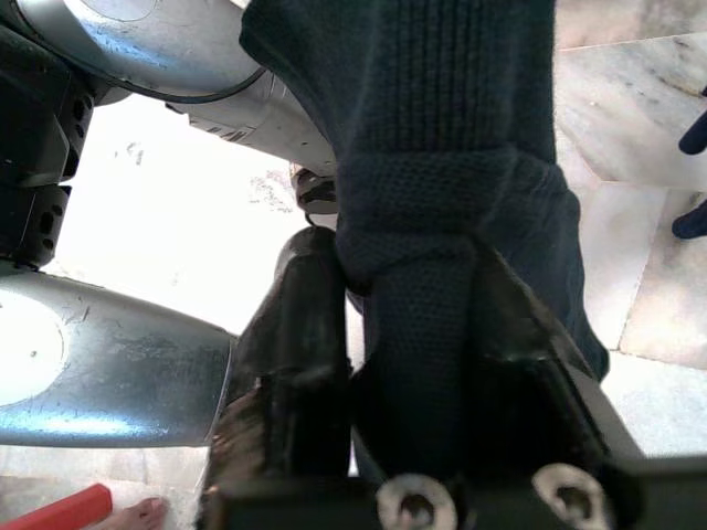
**Which of pixel (72, 166) and pixel (361, 171) is at the greater distance from the camera? Tell me briefly.**
Of pixel (72, 166) and pixel (361, 171), the one with the larger depth is pixel (72, 166).

**Farther one, pixel (29, 371) or the black garment at (443, 220)? Tell me briefly.**
Of pixel (29, 371) and the black garment at (443, 220), the camera is farther from pixel (29, 371).

**Okay, pixel (143, 497) versus pixel (146, 305): which one's closer to the camera? Tell me briefly.**
Of pixel (143, 497) and pixel (146, 305), the one in front from the camera's view is pixel (146, 305).

**Next, the distance between the black garment at (443, 220) and pixel (146, 305). Tell me briefly.**
The distance separating the black garment at (443, 220) and pixel (146, 305) is roughly 8.7 inches.

